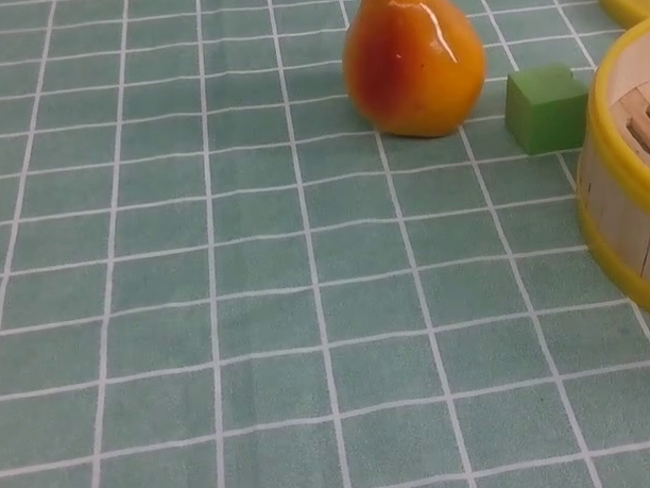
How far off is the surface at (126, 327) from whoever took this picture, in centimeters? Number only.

45.7

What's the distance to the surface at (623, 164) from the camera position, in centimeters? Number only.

41.6

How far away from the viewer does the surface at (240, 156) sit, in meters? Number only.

0.554

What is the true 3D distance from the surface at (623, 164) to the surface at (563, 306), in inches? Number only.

2.9

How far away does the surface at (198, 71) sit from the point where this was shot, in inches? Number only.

24.8

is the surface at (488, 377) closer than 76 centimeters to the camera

yep

